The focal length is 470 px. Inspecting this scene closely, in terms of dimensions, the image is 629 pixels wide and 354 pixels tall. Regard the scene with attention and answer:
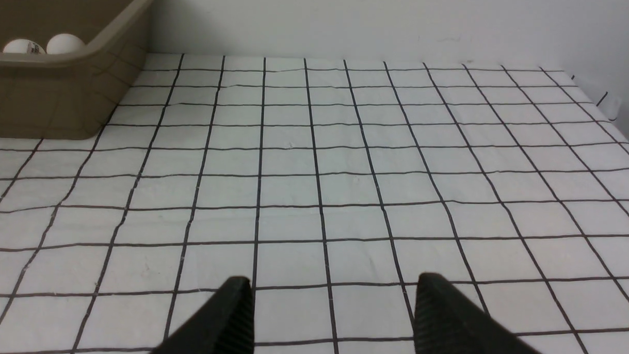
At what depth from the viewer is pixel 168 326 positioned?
0.269 meters

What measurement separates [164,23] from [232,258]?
1.142ft

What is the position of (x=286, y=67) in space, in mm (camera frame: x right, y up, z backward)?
(-33, 128, -551)

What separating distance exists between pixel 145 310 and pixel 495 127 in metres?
0.357

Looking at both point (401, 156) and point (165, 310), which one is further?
point (401, 156)

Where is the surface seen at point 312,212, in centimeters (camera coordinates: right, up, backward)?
(-0.2, -2.7, -35.2)

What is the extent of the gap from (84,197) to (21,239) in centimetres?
5.1

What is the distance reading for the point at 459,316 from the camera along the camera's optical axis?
0.090 m

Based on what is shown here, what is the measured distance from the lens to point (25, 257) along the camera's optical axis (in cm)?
30.5

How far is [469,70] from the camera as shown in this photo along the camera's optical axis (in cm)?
56.2

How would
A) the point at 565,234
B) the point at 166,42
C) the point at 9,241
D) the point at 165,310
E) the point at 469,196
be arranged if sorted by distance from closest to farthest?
the point at 165,310
the point at 9,241
the point at 565,234
the point at 469,196
the point at 166,42

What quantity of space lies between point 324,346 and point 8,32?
51.2 cm

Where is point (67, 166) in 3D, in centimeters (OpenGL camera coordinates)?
(-20.0, 0.8, -38.4)

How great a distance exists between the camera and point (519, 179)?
39.7cm

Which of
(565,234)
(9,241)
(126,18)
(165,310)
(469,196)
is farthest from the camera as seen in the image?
(126,18)

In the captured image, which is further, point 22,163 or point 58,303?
point 22,163

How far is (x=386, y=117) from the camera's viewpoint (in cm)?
46.8

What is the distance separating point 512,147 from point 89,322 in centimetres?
37.1

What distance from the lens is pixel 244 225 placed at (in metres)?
0.339

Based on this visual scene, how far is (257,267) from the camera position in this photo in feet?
1.008

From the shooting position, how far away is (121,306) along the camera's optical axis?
27.9cm

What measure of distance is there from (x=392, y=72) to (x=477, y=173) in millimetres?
198

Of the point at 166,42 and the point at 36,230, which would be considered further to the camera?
the point at 166,42
